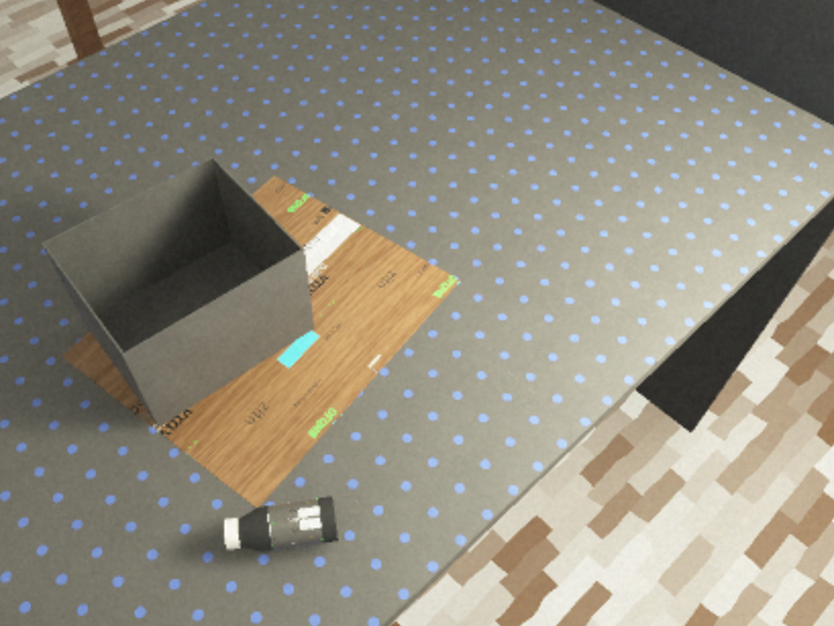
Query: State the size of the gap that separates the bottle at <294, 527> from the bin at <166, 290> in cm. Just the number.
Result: 15
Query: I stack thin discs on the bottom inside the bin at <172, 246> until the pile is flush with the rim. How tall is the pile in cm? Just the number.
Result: 15
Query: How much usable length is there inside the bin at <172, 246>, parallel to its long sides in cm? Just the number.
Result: 21
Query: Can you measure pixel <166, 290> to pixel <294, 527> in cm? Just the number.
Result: 38
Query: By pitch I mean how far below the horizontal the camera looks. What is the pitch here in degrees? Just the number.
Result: 54
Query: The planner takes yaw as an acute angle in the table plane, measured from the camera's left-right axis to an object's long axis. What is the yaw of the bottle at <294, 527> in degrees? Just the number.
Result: 11
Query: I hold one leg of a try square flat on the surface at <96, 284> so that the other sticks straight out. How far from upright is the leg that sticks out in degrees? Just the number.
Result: 90
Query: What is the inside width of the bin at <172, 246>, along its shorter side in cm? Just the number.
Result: 18
